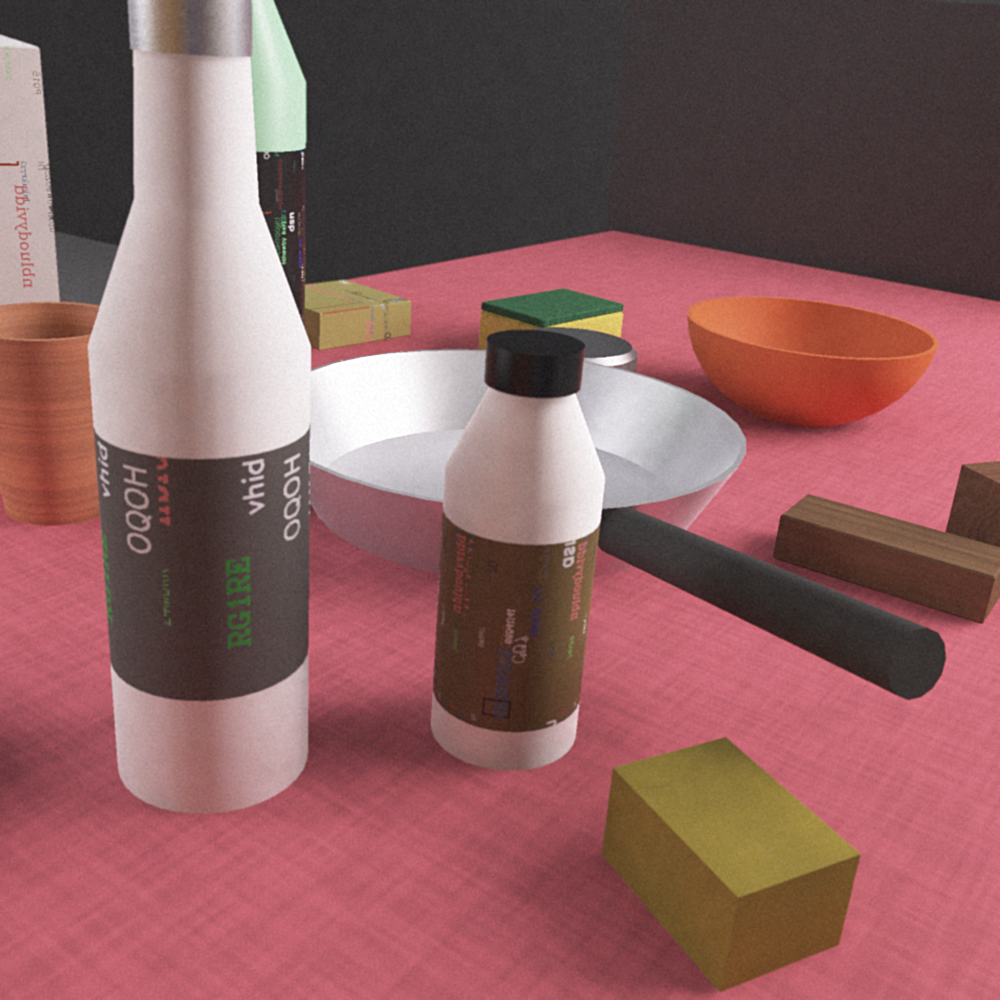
**Which is at less depth: the bottle at (x=202, y=437) or the spot at pixel (x=877, y=316)?**
the bottle at (x=202, y=437)

**Which is at less depth: the spot at pixel (x=609, y=474) or the spot at pixel (x=865, y=890)?**
the spot at pixel (x=865, y=890)

**Which is at less depth: the spot at pixel (x=239, y=233) or the spot at pixel (x=107, y=683)?**
the spot at pixel (x=239, y=233)

